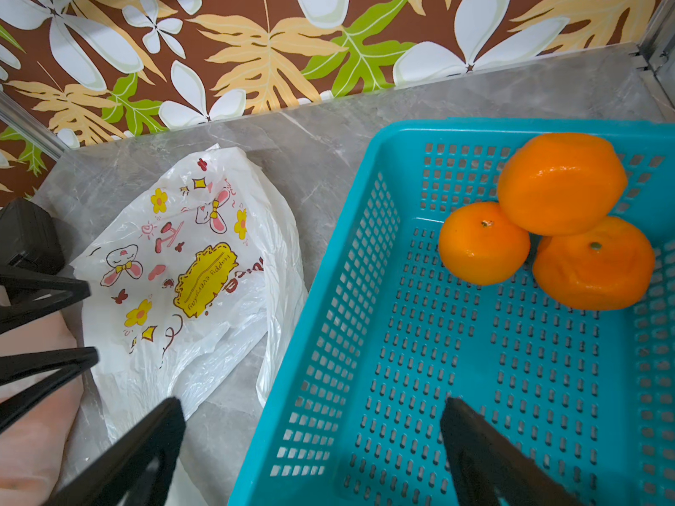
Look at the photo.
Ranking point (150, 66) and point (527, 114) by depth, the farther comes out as point (150, 66).
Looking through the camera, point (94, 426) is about 32 centimeters away.
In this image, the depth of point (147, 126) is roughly 62 centimeters.
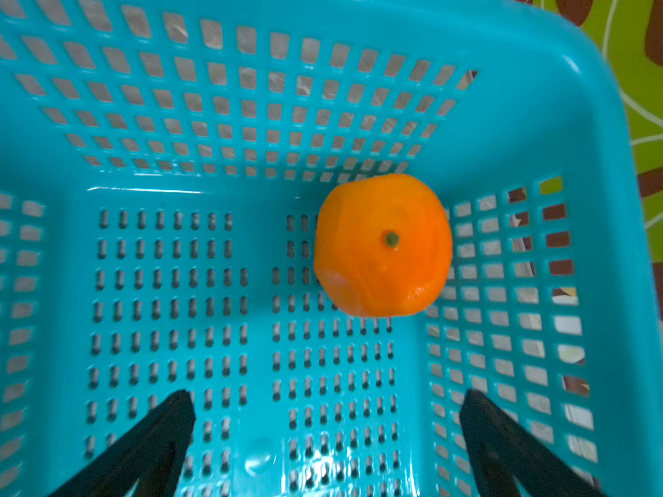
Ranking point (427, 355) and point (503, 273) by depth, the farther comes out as point (427, 355).
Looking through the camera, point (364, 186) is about 14 centimeters away.
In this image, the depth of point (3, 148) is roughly 11 centimeters.
